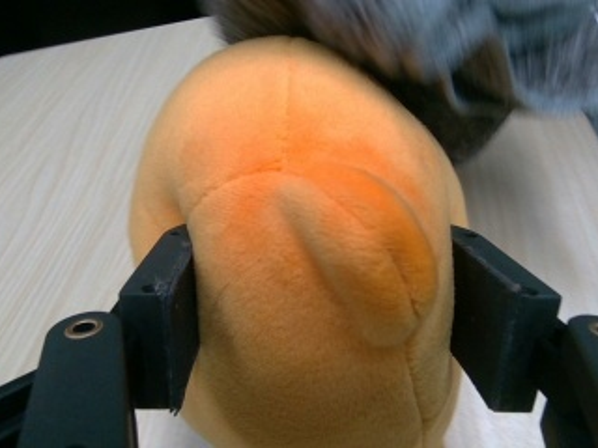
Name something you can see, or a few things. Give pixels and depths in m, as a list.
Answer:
- rounded orange plush toy [307, 271]: 0.074 m

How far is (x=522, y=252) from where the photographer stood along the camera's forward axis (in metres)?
0.184

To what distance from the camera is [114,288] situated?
8.55 inches

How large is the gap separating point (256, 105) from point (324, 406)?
6.0 cm

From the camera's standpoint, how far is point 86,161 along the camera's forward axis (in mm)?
302

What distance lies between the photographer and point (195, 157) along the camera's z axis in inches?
3.30

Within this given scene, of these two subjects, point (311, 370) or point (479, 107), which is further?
point (479, 107)

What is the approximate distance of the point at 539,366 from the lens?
7.1 centimetres

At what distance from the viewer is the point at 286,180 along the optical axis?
7.6cm

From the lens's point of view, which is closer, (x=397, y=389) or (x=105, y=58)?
(x=397, y=389)

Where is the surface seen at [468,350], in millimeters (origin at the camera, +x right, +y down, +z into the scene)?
(34, 26, 84)

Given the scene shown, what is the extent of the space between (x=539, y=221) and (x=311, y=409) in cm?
16.4

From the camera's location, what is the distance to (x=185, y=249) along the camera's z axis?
0.269ft

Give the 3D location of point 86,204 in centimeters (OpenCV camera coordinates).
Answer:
(-14.4, -1.3, 26.9)

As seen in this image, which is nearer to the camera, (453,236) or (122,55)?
(453,236)

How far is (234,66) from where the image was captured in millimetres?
90

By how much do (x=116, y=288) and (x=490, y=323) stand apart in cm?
19.5

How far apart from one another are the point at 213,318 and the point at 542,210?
0.583 feet
